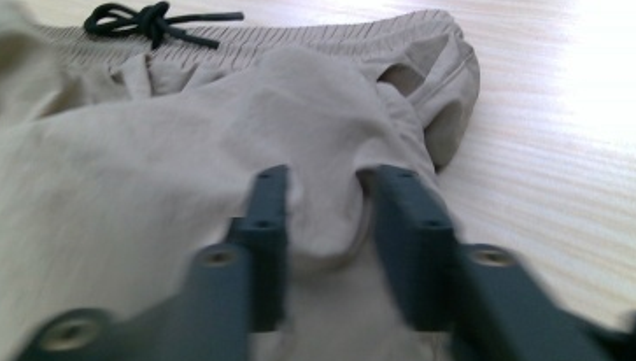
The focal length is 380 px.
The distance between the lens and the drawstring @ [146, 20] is 0.256 m.
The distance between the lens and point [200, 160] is 0.166 m.
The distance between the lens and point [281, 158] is 0.160 m.
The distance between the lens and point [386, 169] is 0.106 m.
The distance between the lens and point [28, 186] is 0.167 m.
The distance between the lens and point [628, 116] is 0.203 m.
